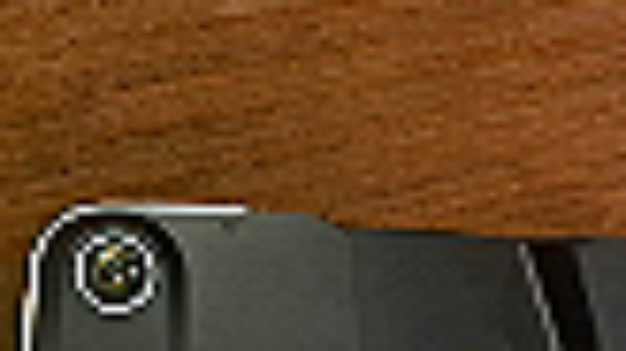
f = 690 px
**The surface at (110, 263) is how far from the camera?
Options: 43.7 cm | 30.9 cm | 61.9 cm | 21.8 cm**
43.7 cm

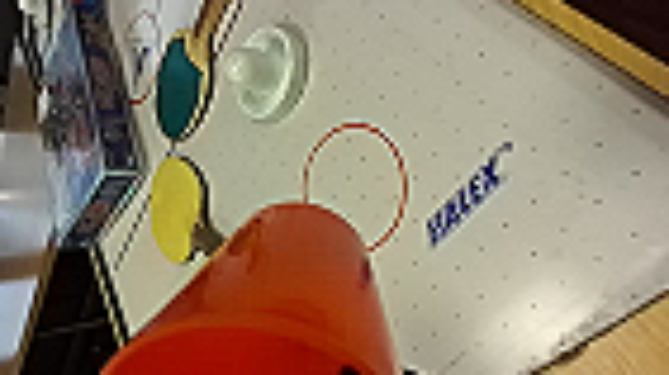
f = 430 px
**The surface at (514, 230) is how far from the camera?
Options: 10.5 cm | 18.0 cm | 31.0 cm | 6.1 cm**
31.0 cm

